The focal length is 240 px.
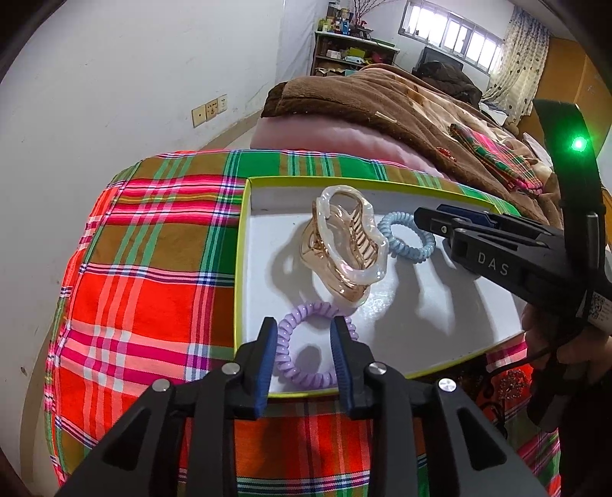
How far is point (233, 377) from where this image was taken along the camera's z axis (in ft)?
0.235

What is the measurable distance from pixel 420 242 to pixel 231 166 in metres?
0.201

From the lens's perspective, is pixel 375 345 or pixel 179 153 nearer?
pixel 375 345

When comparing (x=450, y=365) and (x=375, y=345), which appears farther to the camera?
(x=375, y=345)

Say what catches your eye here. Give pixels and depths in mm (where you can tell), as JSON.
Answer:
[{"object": "shelf", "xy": [352, 50]}, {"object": "plaid cloth", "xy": [152, 267], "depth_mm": 151}, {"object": "brown blanket", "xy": [382, 99], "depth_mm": 383}, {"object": "light blue spiral hair tie", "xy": [407, 237]}, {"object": "purple spiral hair tie", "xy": [302, 346]}]

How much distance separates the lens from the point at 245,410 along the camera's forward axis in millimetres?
64

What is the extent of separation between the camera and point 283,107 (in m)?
0.347

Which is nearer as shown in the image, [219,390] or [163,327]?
[219,390]

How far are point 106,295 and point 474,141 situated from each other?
2.779 feet

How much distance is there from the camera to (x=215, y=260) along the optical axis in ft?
0.538

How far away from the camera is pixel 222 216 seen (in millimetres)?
188

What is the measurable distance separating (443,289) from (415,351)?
6.4 centimetres

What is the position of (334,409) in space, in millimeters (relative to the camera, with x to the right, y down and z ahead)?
(19, 85, 118)

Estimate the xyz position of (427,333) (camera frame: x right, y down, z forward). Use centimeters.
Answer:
(9.0, 5.1, 14.8)

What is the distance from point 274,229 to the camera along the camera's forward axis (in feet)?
0.608

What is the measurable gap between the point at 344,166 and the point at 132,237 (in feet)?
0.734

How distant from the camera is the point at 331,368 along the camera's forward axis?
13.0 centimetres

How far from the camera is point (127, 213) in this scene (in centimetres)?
17.6
